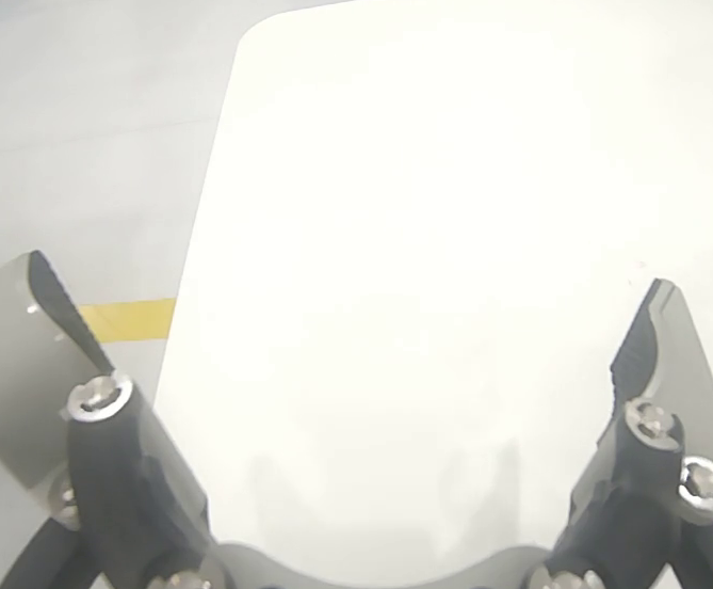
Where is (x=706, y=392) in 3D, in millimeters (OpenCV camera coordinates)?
(65, 18, 92)

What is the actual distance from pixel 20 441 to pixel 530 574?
0.076 meters

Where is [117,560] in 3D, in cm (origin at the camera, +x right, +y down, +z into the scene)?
(-3.1, 3.4, 6.8)

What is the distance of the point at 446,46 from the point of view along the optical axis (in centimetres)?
44.9

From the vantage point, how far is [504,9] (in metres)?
0.457

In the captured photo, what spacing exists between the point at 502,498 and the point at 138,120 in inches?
68.50

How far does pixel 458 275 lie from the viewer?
327mm

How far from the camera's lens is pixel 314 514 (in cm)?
27.3

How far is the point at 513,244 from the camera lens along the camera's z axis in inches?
12.97

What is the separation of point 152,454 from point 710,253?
0.330 metres

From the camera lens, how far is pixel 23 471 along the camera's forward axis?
0.081 meters

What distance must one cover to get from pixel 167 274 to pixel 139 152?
50.7 centimetres

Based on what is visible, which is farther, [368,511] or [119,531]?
[368,511]

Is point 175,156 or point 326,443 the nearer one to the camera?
point 326,443

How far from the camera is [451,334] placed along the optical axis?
30.7 cm

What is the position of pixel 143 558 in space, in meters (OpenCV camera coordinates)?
(-0.027, 0.034, 0.068)

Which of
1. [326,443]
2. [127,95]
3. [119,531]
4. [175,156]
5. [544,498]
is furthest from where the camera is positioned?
[127,95]

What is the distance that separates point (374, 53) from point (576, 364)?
33.9 cm

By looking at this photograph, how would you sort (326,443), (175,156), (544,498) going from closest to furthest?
(544,498), (326,443), (175,156)

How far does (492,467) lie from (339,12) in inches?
18.17

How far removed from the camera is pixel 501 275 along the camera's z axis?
1.049 ft

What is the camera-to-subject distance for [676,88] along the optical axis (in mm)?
368

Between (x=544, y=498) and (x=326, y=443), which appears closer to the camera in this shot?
(x=544, y=498)
